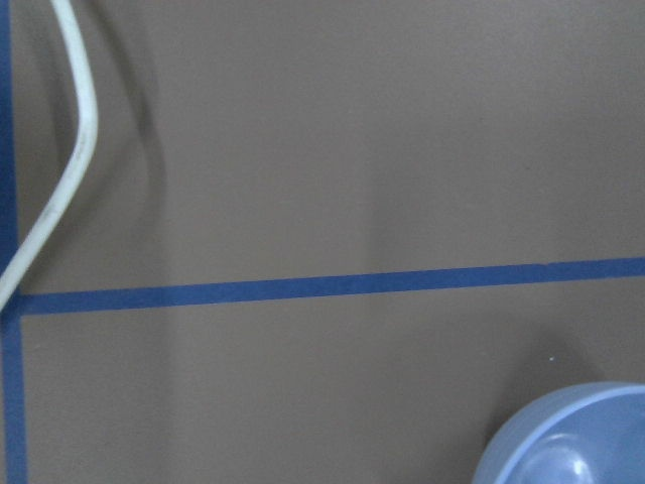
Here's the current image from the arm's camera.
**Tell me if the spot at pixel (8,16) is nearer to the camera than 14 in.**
Yep.

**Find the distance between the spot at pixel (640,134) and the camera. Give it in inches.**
10 in.

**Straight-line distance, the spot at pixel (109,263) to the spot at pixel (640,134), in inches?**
11 in.

